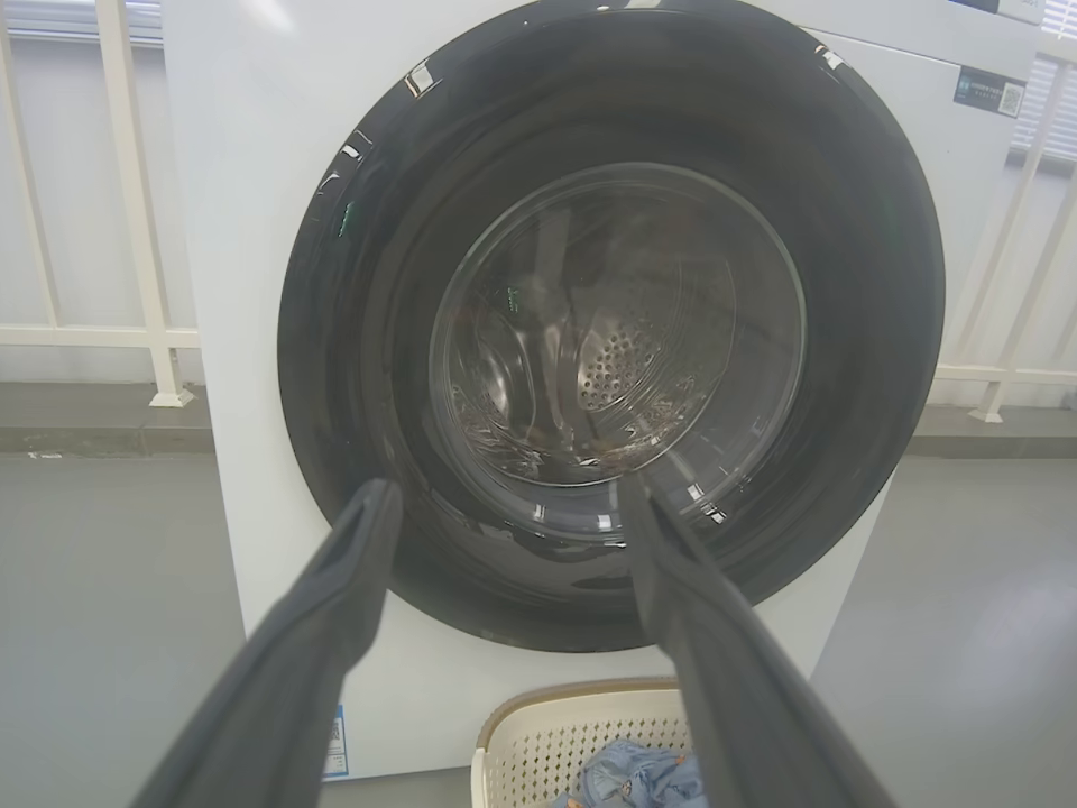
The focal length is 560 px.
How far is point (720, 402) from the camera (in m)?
0.490
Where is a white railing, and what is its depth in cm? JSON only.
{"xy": [9, 333], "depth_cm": 112.3}
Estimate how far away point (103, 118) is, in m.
1.016
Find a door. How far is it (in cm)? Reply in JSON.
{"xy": [347, 336], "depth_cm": 35.6}
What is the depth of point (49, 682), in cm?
64.5
